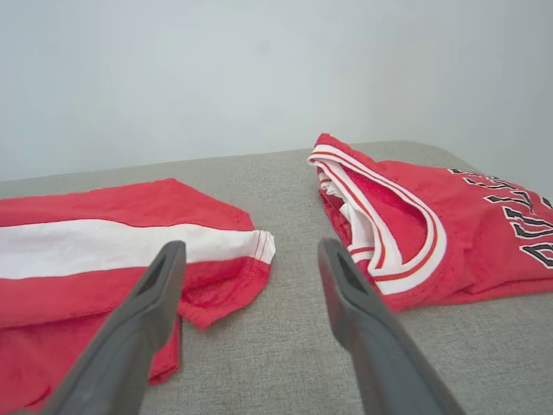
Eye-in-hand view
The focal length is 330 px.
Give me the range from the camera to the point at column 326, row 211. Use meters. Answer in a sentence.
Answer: Measured from the camera, the point at column 326, row 211 is 0.326 m away.
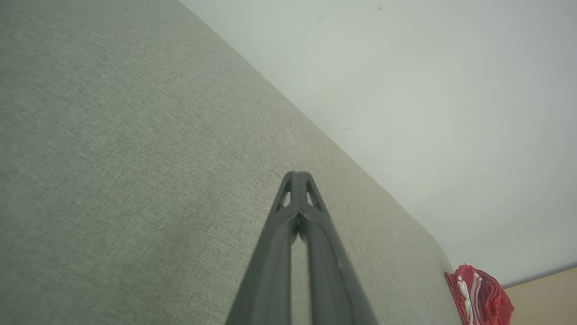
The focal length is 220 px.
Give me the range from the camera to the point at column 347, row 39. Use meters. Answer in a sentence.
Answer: Measured from the camera, the point at column 347, row 39 is 0.545 m away.
